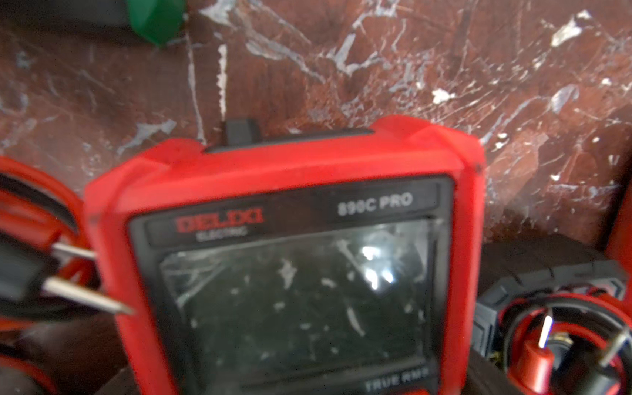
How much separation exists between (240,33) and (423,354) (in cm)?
10.0

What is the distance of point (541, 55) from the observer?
9.5cm

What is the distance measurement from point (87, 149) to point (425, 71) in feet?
0.396

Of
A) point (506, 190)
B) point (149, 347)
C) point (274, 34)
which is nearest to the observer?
point (149, 347)

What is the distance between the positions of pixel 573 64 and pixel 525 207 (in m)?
0.056

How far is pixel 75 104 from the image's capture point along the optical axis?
0.077 m

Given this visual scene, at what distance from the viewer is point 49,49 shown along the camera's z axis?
0.234 feet

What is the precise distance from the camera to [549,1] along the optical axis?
0.089 meters

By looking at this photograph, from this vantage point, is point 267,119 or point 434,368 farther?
point 267,119

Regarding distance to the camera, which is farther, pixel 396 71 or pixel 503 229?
pixel 503 229

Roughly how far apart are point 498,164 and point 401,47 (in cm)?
6.3

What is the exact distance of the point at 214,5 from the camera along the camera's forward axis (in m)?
0.075

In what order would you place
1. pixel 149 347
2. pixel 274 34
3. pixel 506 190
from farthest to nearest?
pixel 506 190 > pixel 274 34 > pixel 149 347

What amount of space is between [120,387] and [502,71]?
0.502 feet

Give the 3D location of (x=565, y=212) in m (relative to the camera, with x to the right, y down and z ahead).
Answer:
(0.118, 0.007, 0.121)

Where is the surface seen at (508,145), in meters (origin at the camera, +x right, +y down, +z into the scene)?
(0.079, -0.020, 0.105)

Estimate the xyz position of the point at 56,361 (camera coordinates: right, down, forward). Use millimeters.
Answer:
(-113, 67, 106)

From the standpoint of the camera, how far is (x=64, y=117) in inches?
3.06

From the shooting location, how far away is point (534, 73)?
97mm

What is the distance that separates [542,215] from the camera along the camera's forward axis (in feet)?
0.392

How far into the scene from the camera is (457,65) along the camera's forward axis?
0.092m

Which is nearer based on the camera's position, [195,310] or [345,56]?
[195,310]

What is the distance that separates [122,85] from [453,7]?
113 millimetres
